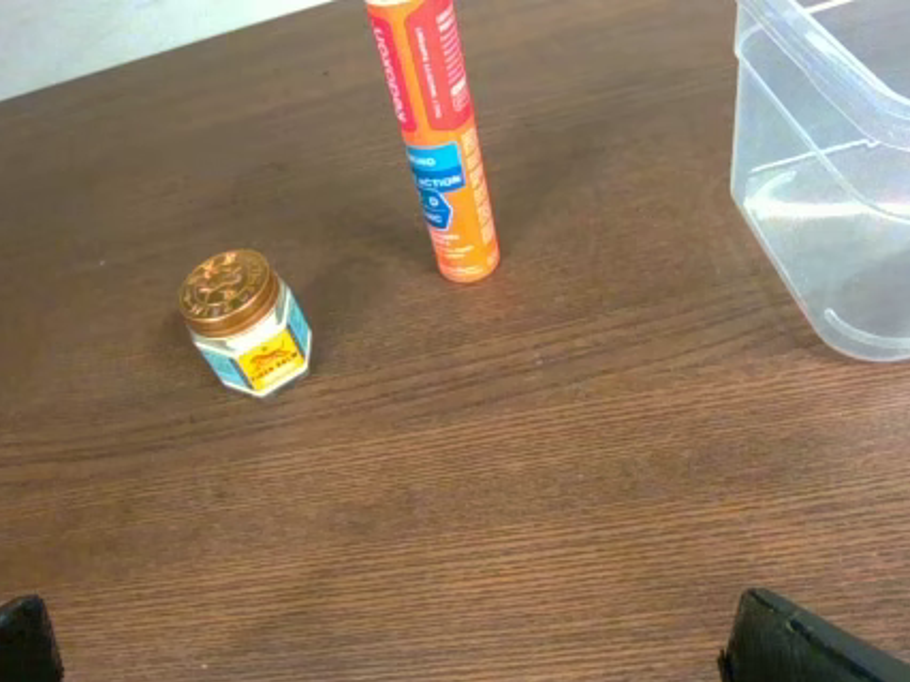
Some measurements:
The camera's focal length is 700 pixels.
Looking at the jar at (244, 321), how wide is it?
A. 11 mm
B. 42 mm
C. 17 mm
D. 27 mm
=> B
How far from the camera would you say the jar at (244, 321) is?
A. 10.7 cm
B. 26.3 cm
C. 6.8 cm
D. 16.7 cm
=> B
